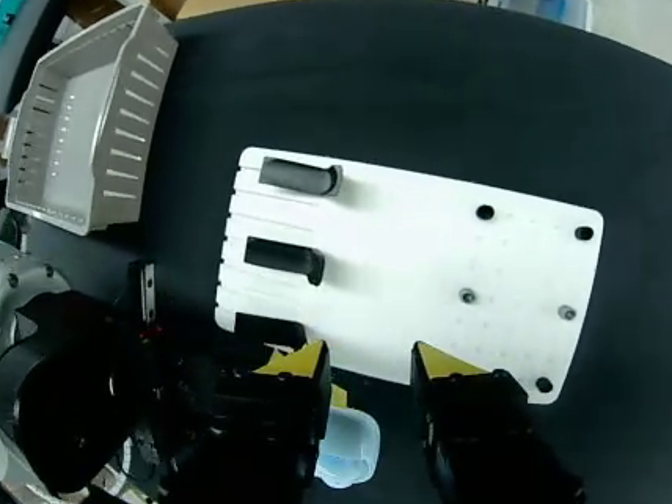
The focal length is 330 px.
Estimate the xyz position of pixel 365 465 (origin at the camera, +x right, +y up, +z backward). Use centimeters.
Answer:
(0.9, -8.4, -11.1)

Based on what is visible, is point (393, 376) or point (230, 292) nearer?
point (393, 376)

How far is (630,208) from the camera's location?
18.7 centimetres

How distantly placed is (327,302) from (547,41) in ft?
0.949

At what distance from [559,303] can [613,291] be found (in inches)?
2.18

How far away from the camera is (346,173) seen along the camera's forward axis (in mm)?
243

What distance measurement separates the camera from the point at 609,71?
18.1cm

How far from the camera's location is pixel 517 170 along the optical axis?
21.4cm

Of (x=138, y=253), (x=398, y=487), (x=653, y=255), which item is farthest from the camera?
(x=138, y=253)

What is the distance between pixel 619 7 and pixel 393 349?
1582 mm

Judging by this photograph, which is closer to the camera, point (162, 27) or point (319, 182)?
point (319, 182)

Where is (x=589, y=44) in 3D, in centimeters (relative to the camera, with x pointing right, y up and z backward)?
(22.1, 18.0, -18.4)

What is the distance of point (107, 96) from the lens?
227 millimetres

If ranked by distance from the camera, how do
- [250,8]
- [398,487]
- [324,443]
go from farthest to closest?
[250,8]
[398,487]
[324,443]

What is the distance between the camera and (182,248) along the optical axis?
0.986 feet

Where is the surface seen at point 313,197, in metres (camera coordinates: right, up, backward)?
(-0.018, 0.042, -0.251)

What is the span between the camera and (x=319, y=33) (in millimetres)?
254

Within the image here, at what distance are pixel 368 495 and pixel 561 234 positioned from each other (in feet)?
0.969

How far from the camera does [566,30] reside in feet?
0.624

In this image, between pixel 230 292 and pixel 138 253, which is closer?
pixel 230 292

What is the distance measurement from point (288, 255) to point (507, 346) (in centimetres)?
17.4

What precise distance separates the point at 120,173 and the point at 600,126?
44.2cm

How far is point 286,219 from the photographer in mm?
258
